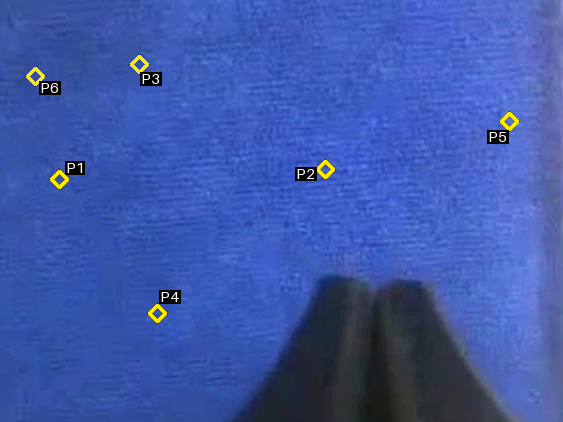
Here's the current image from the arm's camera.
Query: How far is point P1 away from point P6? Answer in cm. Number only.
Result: 1.9
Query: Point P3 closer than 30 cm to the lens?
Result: yes
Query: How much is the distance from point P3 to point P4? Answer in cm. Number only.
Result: 4.6
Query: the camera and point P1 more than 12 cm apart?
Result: yes
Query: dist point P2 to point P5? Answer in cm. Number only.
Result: 3.5
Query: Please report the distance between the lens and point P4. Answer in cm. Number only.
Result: 18.3
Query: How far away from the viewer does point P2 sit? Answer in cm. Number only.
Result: 17.4
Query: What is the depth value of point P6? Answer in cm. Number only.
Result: 17.4
